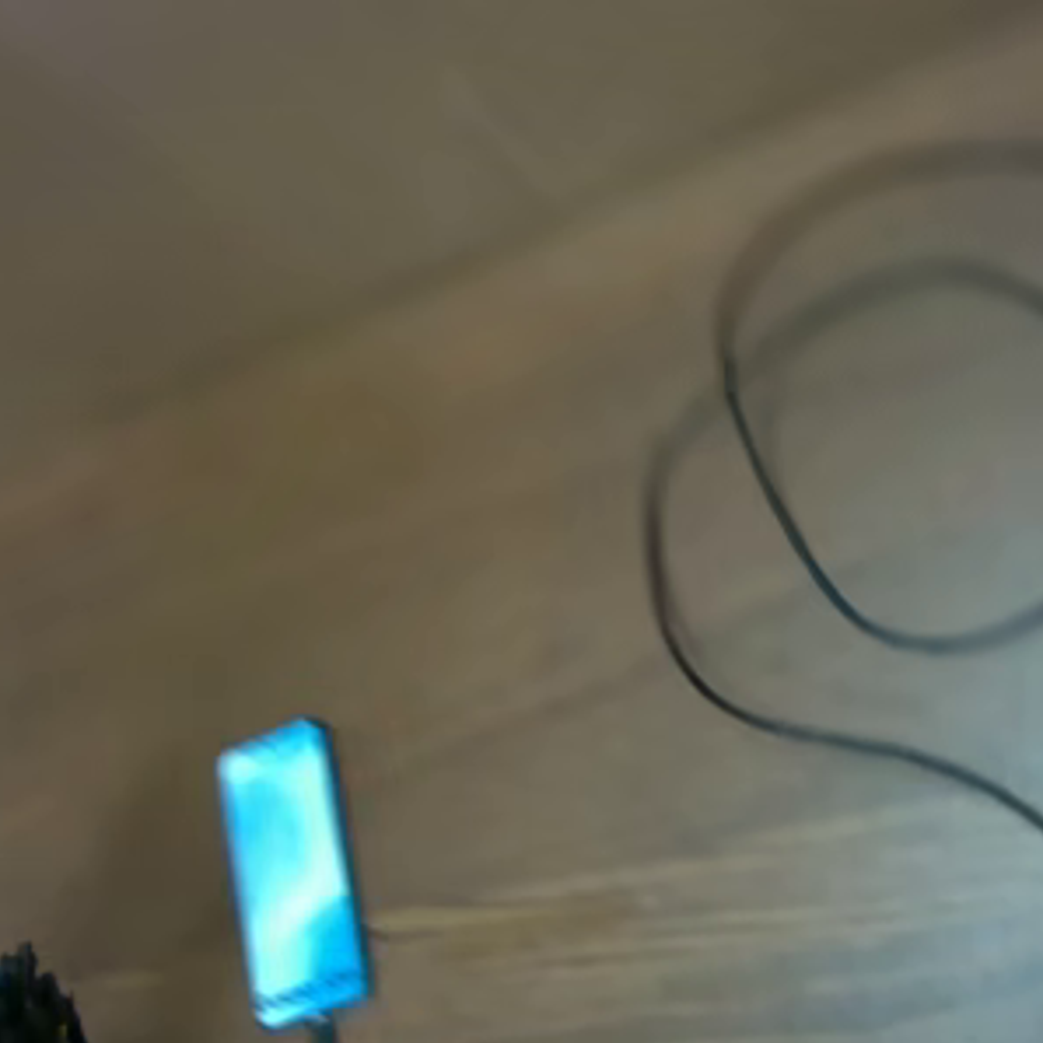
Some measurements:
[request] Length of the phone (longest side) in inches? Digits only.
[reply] 6.4
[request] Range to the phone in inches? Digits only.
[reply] 25.7
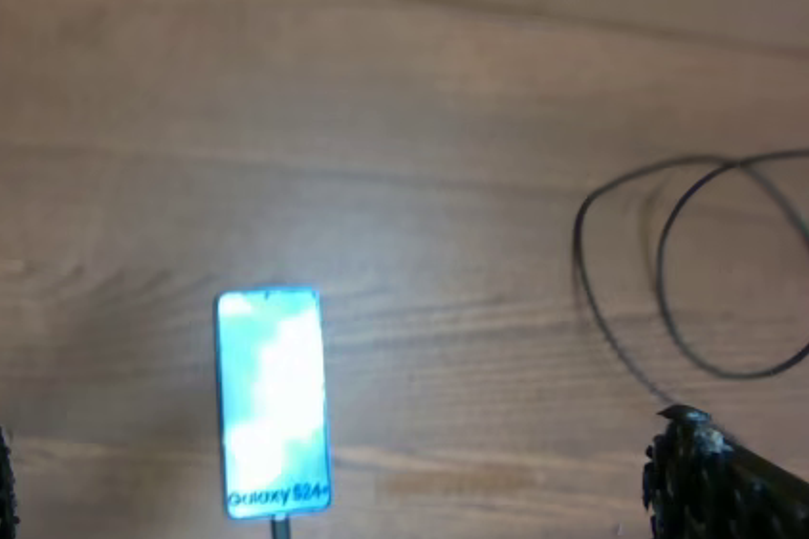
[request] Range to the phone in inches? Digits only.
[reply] 18.0
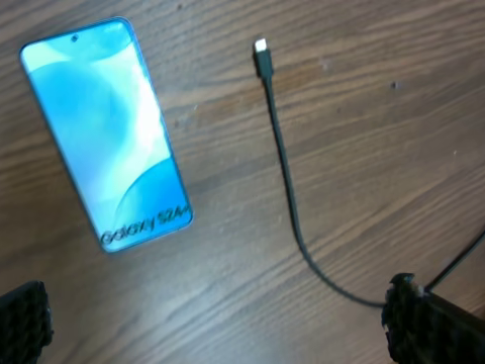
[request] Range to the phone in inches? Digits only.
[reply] 8.6
